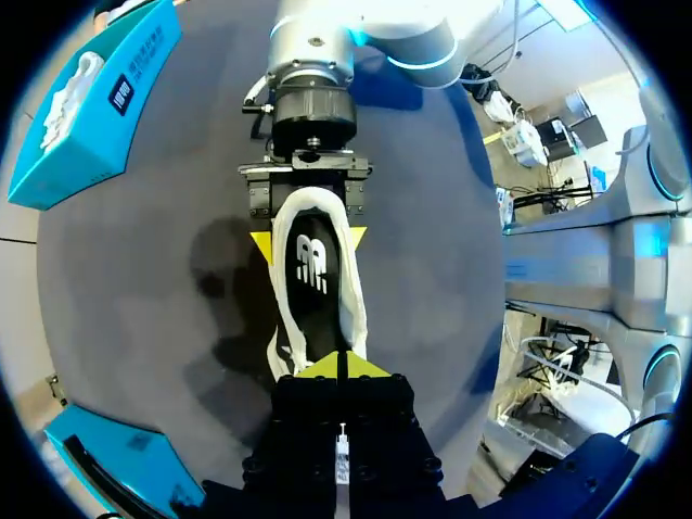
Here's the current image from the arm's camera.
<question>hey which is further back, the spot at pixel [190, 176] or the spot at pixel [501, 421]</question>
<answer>the spot at pixel [501, 421]</answer>
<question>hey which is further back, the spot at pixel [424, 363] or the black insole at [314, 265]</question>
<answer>the spot at pixel [424, 363]</answer>
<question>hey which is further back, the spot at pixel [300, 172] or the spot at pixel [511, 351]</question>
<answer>the spot at pixel [511, 351]</answer>
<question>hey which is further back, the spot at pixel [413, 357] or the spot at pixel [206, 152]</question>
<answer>the spot at pixel [413, 357]</answer>
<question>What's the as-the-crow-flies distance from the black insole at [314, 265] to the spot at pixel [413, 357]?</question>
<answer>about 20.8 centimeters</answer>
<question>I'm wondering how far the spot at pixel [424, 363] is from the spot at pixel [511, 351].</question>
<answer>about 181.2 centimeters</answer>
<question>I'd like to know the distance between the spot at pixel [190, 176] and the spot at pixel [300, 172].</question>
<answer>about 16.0 centimeters</answer>
